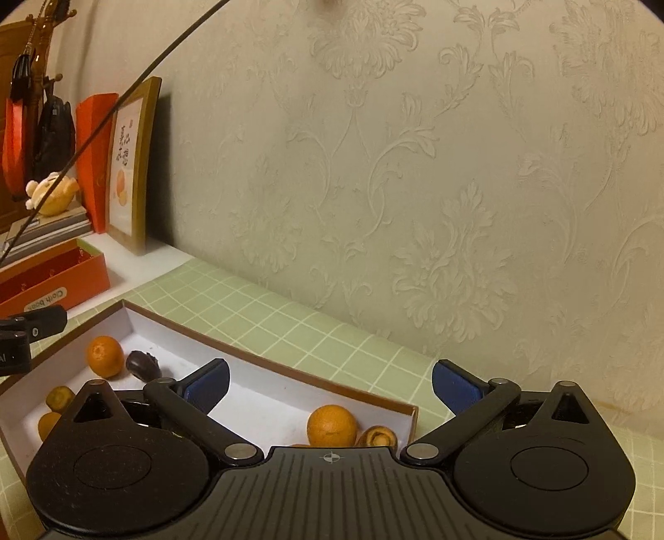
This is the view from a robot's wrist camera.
the small fruit at pixel (378, 437) range from camera - 20 cm
lens-to-orange at pixel (332, 426) distance - 20 cm
measured depth of point (225, 268) - 52 cm
distance from camera to point (91, 123) - 51 cm
extra camera distance point (77, 266) compared to point (405, 438) - 15 cm
point (364, 276) depth beyond point (453, 110) - 13 cm
point (250, 36) distance from viewpoint - 32 cm
line length the orange at pixel (332, 426) to point (250, 36) - 48 cm
